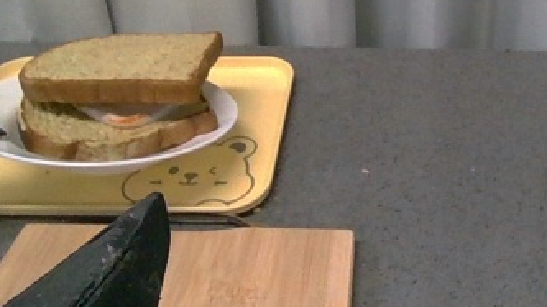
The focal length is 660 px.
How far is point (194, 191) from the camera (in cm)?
51.1
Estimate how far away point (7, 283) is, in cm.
42.4
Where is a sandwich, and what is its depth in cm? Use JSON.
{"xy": [119, 96], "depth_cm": 49.2}
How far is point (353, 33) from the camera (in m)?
0.741
